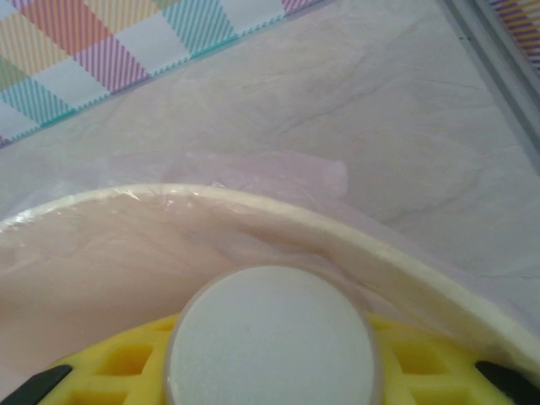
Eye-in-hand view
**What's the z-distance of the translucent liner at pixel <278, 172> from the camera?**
16.5 inches

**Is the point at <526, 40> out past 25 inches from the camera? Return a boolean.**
False

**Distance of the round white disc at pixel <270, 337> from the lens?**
2.5 inches

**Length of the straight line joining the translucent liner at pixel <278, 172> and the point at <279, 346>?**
14.4 inches

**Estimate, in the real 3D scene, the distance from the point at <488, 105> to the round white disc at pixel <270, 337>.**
16.0 inches

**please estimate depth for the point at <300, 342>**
2.4 inches

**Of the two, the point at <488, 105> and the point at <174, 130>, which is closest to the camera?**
The point at <488, 105>

